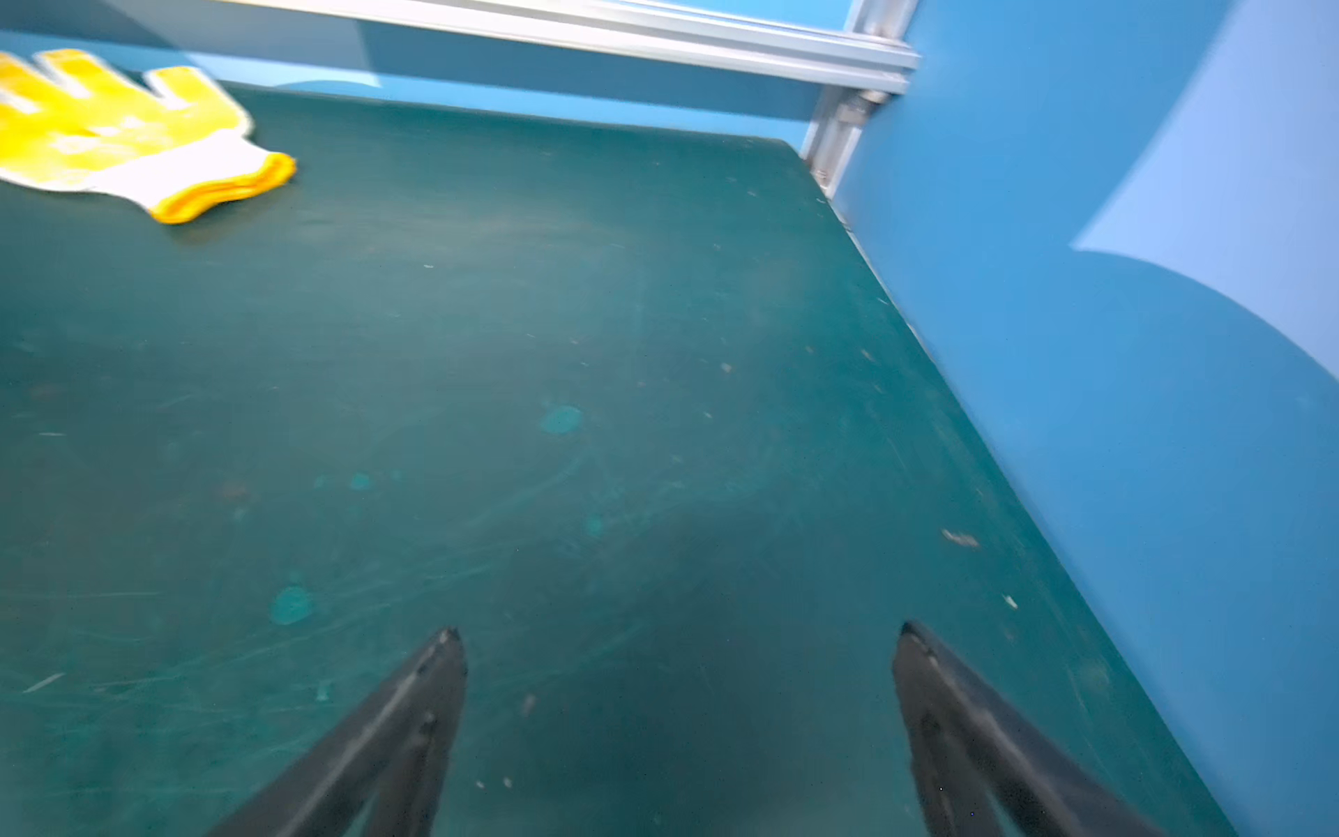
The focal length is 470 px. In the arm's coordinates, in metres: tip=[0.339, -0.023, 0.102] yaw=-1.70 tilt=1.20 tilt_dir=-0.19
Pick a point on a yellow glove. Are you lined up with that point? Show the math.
Yellow glove: pixel (123, 130)
Going straight down, the gripper lands at: (636, 755)
Gap right in the picture ≈ -0.341 m
Gap up in the picture ≈ 0.286 m
Picture right, in the arm's axes = (cos(yaw), sin(yaw)) = (cos(-1.70), sin(-1.70)) = (-0.129, -0.992)
Picture up, in the arm's axes = (-sin(yaw), cos(yaw)) = (0.992, -0.129)
Move = gap right × picture right + gap up × picture up = -0.341 × (-0.129, -0.992) + 0.286 × (0.992, -0.129) = (0.328, 0.301) m
New position = tip + move = (0.339, -0.023) + (0.328, 0.301) = (0.667, 0.278) m
Distance to move = √(0.328² + 0.301²) = 0.445 m
Lined up (within 0.02 m)? 0.445 ≥ 0.02, so no
